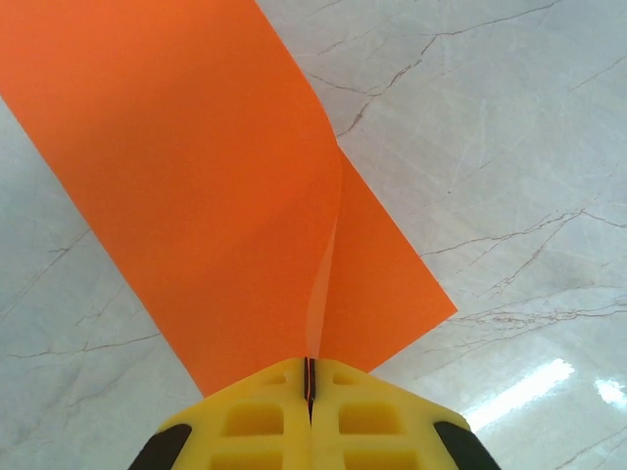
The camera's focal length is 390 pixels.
<question>What's the camera depth reading for the point at <531, 333>? No need to be exact.</question>
<answer>~0.14 m</answer>
<question>please estimate depth for the point at <65, 218>
No need to be exact.</question>
<answer>~0.15 m</answer>
<question>The point at <261, 429> or the point at <117, 196>: which one is farther away from the camera?</question>
<answer>the point at <117, 196></answer>
<question>Compute the norm of the vector from the point at <117, 196> to the point at <337, 273>. No need to be exact.</question>
<answer>~0.09 m</answer>
<question>How far off is the point at <44, 236> from the point at <65, 218>? No need to be exact.</question>
<answer>~0.01 m</answer>
<question>How far is the point at <531, 333> located from the point at <524, 143>? No need to be exact.</question>
<answer>~0.07 m</answer>
<question>Does the point at <524, 143> fall at a range of less than 0.3 m from the camera? Answer yes or no.</question>
<answer>yes</answer>
<question>What's the depth of the point at <337, 273> in this frame? No need to be exact.</question>
<answer>~0.14 m</answer>
